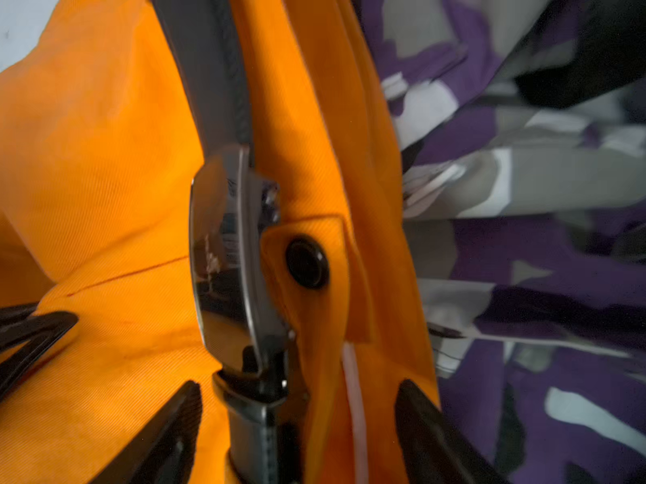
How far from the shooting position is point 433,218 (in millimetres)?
141

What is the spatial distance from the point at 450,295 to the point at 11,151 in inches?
9.47

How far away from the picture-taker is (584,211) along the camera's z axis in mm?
127

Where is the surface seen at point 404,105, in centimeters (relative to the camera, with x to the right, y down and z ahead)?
(4.5, -7.1, 15.6)

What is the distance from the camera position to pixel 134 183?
0.121m

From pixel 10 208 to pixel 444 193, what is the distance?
0.761 feet

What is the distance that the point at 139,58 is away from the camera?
10.4cm

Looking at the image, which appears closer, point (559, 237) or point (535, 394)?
point (559, 237)

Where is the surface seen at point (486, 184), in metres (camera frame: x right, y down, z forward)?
(0.070, -0.023, 0.125)

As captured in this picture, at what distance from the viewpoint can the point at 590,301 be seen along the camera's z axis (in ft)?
0.425

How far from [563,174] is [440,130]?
2.28 inches

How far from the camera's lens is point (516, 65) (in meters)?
0.142

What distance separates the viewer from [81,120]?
0.116m

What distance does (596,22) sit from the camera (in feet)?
0.369

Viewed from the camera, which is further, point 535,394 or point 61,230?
point 535,394

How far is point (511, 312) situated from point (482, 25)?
0.131 meters

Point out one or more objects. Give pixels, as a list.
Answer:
- glaring belt buckle [225, 259]
